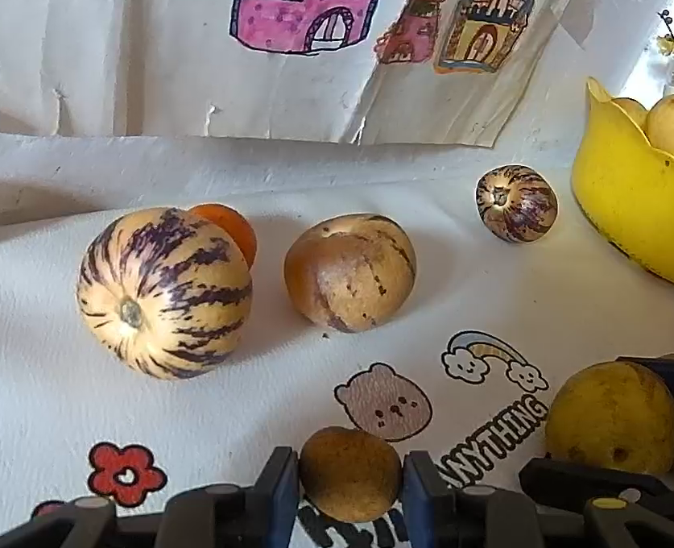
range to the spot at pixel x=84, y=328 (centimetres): 18.1
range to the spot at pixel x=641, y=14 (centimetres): 45.3
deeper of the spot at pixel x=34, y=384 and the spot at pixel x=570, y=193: spot at pixel x=570, y=193
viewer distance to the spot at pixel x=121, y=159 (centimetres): 23.0
